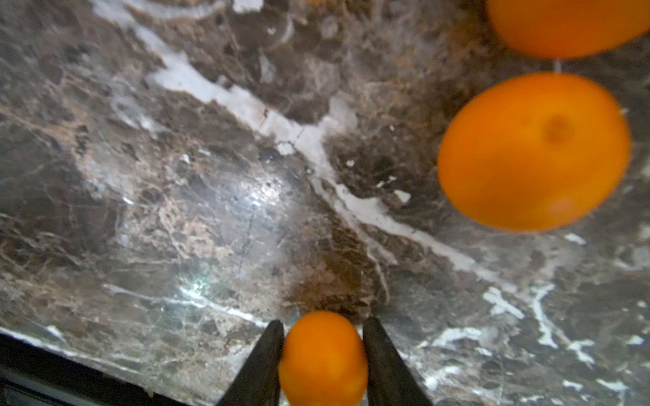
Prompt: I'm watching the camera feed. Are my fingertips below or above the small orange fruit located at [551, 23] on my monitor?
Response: below

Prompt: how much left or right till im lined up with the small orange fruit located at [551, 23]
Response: 4.0 cm right

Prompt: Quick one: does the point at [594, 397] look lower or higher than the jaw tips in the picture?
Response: lower

